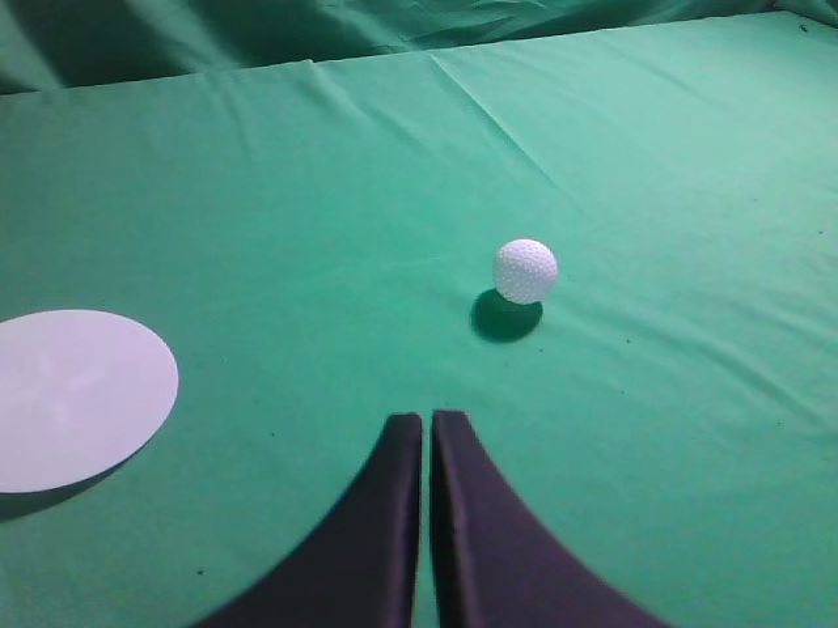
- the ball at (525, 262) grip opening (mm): 37
